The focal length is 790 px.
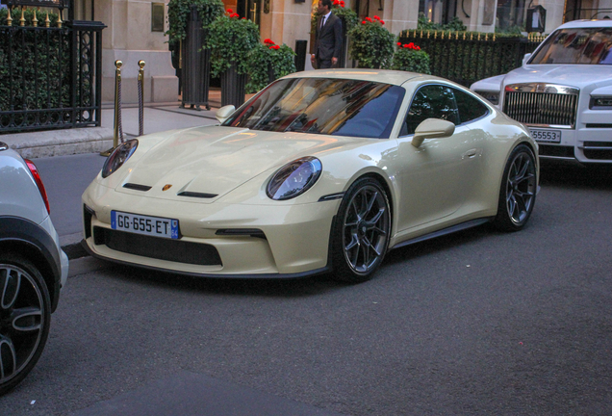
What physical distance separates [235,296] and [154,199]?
78 centimetres

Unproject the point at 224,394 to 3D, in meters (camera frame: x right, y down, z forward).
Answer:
(-0.36, 0.82, 3.48)

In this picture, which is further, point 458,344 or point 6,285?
point 458,344

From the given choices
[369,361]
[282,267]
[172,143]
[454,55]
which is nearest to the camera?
[369,361]

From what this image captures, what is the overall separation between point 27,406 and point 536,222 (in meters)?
5.41

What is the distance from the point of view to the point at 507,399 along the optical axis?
3.57m

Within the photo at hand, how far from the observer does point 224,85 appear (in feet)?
45.5

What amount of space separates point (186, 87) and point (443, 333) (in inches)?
430

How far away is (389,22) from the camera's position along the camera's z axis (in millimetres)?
22547

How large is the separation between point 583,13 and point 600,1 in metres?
1.11

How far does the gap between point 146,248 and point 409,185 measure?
1.93 metres

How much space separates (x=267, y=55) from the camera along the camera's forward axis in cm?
1290

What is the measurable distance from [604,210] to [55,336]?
19.7ft

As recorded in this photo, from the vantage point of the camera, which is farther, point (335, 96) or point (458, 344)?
point (335, 96)

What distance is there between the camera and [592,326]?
15.3ft

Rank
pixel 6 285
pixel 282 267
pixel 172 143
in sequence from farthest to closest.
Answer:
pixel 172 143
pixel 282 267
pixel 6 285

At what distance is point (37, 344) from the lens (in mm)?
3461

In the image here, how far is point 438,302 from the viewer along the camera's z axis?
496 centimetres

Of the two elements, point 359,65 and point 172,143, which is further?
point 359,65

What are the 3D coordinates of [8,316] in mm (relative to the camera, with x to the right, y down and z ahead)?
(-1265, 460, 3352)

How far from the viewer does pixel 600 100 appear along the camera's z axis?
29.8 ft

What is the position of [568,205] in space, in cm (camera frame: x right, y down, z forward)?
(278, -3, 836)

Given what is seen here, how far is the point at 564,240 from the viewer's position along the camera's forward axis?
6.80 meters
